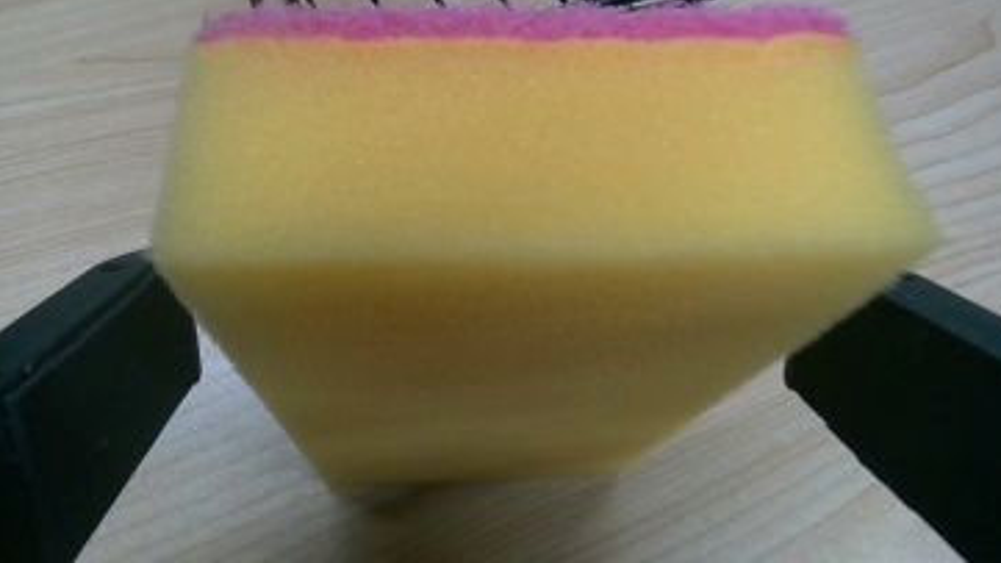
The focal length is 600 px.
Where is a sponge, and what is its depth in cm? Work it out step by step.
Location: (522, 214)
Opposite edges: (153, 247), (932, 243)
Size in the image = √((932 - 153)² + (247 - 243)²) = 779 px
Actual size ≈ 6.9 cm
Distance from the camera = focal length · actual size / size in the image = 600 · 6.9 / 779 = 5.3 cm
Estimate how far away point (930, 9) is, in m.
0.233
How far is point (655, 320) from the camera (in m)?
0.063
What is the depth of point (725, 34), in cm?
6.1
